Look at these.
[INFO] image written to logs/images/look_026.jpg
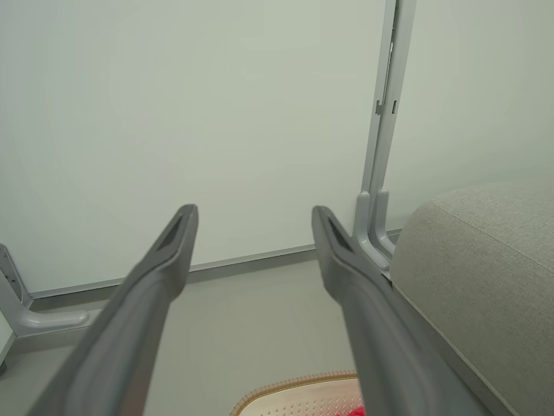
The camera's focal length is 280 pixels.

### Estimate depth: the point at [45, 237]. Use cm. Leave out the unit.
61.4

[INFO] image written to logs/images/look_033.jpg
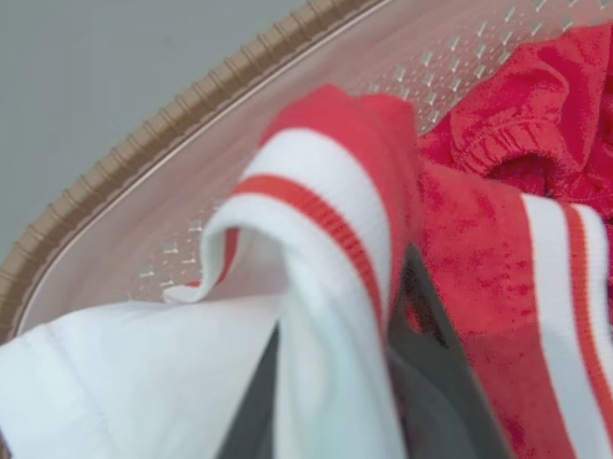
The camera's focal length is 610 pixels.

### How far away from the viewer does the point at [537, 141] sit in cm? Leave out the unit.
23.5

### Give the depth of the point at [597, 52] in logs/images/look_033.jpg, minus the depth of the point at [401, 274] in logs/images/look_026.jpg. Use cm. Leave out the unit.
-42.7

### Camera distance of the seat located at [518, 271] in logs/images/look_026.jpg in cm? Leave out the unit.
44.7

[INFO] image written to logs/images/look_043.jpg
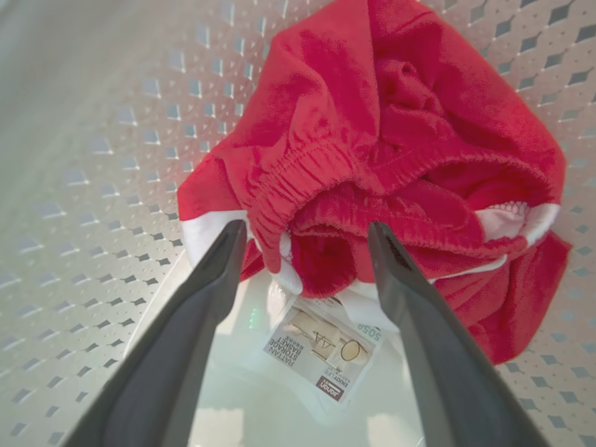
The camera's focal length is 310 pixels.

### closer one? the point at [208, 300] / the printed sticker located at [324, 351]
point at [208, 300]

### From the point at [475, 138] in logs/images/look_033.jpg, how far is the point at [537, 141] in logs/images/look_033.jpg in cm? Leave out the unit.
2.4

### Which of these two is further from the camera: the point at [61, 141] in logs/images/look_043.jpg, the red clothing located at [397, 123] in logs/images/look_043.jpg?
red clothing located at [397, 123] in logs/images/look_043.jpg

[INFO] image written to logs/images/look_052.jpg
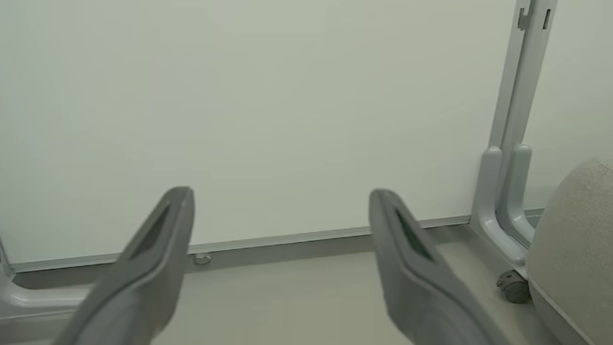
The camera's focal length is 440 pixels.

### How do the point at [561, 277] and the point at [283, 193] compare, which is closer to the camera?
point at [561, 277]

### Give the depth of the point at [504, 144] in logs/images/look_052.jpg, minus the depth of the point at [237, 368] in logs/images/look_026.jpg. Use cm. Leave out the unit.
29.9

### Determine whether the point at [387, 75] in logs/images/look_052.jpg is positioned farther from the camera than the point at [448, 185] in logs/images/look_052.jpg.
No

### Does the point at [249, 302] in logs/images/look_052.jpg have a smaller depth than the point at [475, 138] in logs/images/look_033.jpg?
No

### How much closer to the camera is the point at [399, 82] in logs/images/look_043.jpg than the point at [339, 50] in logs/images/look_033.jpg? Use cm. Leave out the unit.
7.6

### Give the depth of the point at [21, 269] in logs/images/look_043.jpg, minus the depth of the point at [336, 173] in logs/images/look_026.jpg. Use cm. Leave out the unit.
-72.9

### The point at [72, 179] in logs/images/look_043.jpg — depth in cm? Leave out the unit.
8.8

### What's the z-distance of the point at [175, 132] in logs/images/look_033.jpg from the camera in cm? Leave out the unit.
20.2

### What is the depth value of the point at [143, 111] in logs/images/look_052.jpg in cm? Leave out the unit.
71.2

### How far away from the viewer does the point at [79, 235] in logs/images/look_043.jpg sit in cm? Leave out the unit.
10.0

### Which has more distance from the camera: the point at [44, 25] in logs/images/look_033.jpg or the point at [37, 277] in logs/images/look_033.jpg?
point at [44, 25] in logs/images/look_033.jpg

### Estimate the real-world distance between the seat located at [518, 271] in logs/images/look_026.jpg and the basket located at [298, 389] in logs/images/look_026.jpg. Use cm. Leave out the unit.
37.4

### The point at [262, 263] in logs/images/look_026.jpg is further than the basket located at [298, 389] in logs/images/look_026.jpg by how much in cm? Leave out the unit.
47.8

